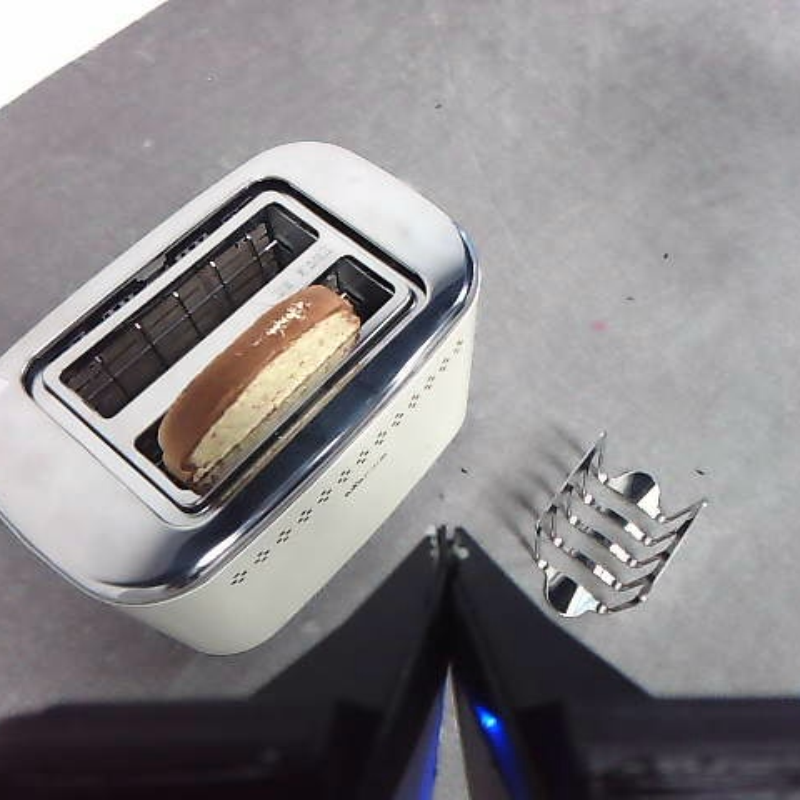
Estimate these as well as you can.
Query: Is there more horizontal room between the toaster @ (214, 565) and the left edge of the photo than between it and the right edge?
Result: No.
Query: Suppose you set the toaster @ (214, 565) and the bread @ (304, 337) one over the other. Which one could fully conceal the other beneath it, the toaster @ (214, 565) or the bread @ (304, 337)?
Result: The toaster.
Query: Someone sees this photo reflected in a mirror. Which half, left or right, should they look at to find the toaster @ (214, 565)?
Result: Right.
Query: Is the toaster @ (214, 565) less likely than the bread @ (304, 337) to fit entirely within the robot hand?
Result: Yes.
